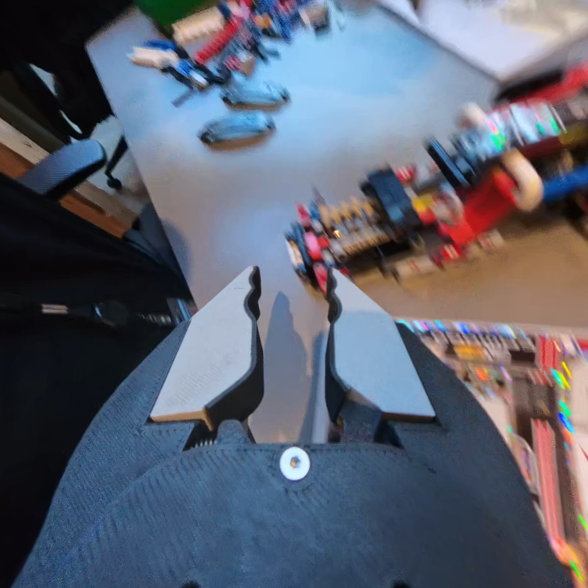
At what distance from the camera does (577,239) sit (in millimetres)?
169

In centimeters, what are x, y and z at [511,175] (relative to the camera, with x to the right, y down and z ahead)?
(11.8, -6.4, 13.4)

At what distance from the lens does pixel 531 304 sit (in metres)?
0.16

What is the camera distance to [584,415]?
140mm

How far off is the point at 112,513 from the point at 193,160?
355 mm

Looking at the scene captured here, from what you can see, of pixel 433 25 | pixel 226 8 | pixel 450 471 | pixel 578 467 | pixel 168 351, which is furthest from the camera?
pixel 226 8

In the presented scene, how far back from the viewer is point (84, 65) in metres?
0.90

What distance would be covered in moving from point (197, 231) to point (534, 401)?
30.9 cm

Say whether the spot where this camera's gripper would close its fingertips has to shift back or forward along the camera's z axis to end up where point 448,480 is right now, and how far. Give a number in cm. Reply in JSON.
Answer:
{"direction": "back", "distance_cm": 10.5}

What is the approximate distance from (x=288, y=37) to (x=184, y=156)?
0.22 m

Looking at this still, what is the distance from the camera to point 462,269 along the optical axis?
183 mm

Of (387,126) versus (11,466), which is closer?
(11,466)

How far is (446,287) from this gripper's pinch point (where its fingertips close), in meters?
0.12

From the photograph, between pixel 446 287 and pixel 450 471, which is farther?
pixel 446 287

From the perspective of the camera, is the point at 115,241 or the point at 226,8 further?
the point at 226,8

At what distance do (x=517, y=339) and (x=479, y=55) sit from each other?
0.915ft

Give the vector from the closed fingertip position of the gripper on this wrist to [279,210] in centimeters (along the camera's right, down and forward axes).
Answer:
(-1.4, -7.0, 9.7)

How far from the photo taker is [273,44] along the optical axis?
35.2 centimetres

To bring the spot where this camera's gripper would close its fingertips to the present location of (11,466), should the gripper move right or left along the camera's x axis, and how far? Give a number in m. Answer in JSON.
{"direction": "left", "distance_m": 0.187}

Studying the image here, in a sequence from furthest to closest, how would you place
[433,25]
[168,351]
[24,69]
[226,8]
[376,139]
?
[24,69] → [226,8] → [433,25] → [376,139] → [168,351]

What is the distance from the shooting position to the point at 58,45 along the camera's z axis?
789 millimetres

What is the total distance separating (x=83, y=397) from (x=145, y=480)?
218 mm

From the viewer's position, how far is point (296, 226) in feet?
0.67

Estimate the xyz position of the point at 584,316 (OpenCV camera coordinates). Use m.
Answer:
(0.182, 0.014, 0.154)

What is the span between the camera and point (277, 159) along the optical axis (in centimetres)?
27.4

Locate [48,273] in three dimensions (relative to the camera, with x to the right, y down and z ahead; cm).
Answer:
(-21.9, -1.8, 22.0)

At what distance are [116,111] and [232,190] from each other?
1.068 ft
